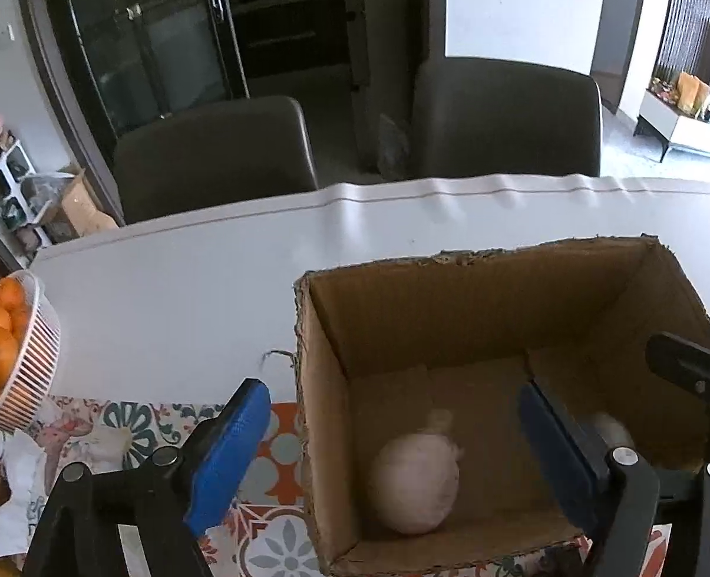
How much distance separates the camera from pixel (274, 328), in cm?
35.6 cm.

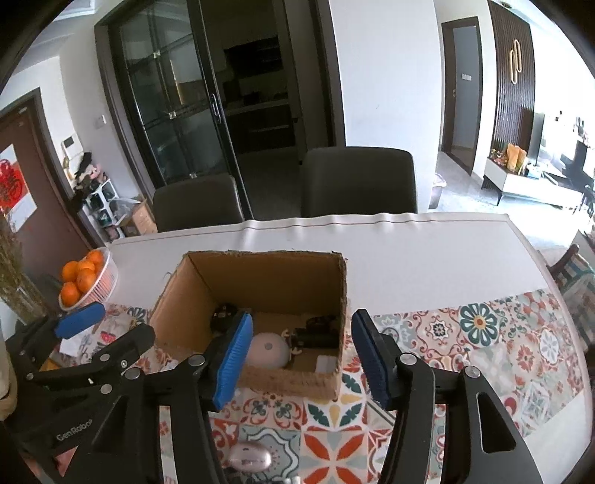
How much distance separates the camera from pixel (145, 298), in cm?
46.2 cm.

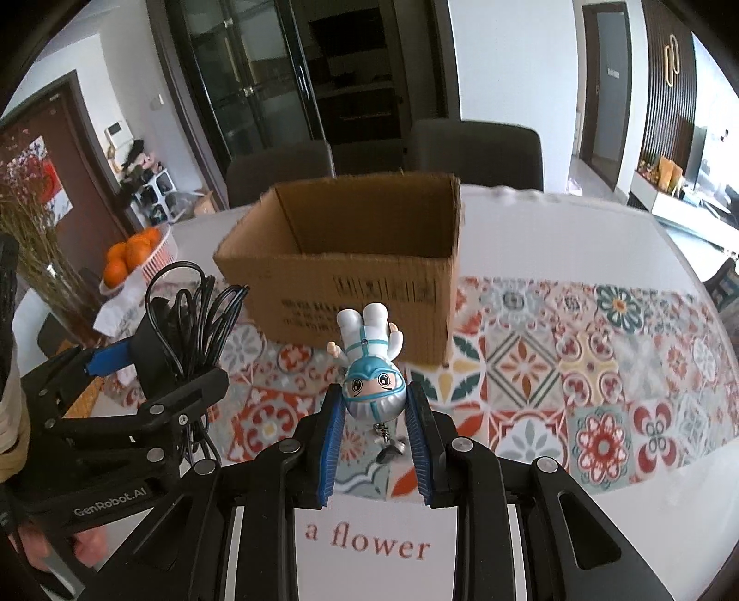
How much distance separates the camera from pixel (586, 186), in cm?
191.6 cm.

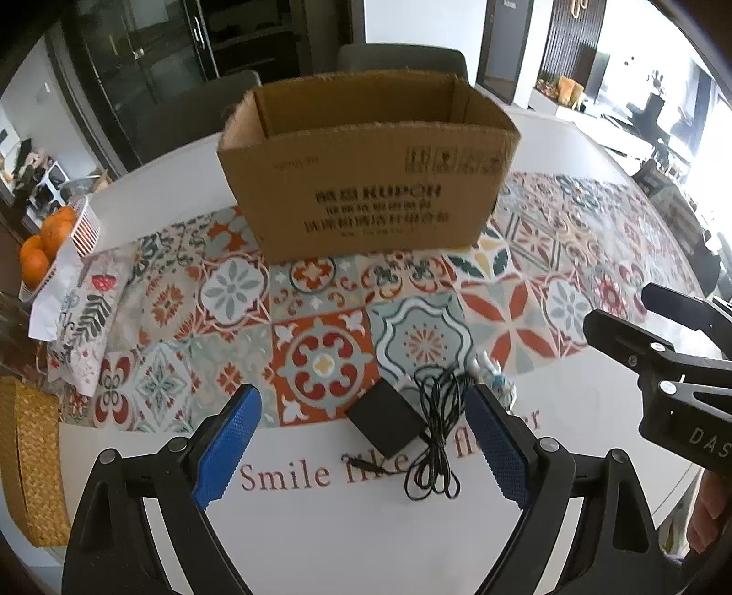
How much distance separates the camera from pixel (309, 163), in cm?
17.9 cm.

